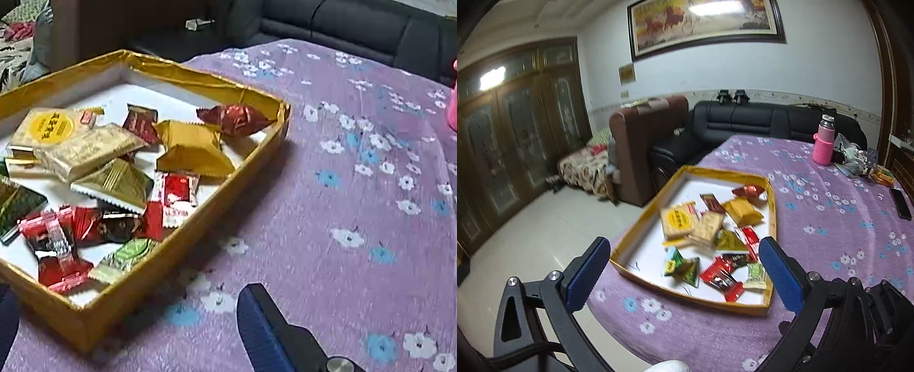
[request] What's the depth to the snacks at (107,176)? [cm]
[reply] 26.3 centimetres
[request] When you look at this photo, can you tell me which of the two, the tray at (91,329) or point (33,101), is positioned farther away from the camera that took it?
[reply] point (33,101)
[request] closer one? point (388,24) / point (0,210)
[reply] point (0,210)
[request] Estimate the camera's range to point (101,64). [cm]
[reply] 42.3 centimetres
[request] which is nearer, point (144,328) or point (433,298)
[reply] point (144,328)
